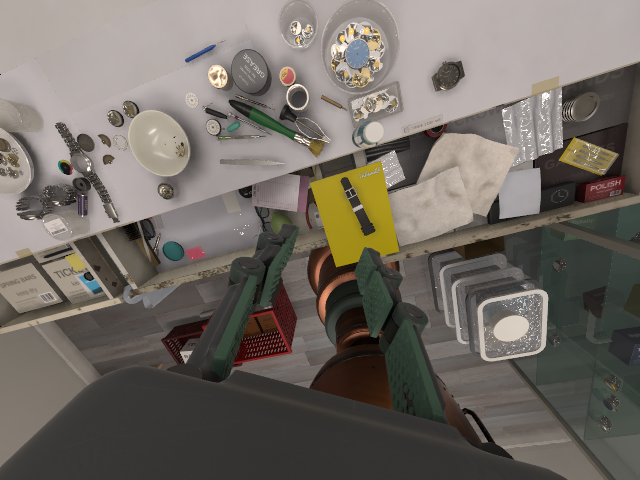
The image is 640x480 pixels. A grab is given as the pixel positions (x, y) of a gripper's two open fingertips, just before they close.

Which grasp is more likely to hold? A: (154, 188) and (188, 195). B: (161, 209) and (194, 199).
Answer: A

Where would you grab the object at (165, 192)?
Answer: [[155, 182], [186, 197]]

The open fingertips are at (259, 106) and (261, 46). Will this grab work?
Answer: Yes

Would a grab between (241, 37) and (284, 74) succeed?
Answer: No

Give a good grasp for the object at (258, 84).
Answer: [[241, 98], [268, 54]]

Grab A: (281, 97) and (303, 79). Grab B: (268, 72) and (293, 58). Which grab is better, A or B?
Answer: A

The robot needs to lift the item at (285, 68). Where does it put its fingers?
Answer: [[283, 99], [306, 83]]

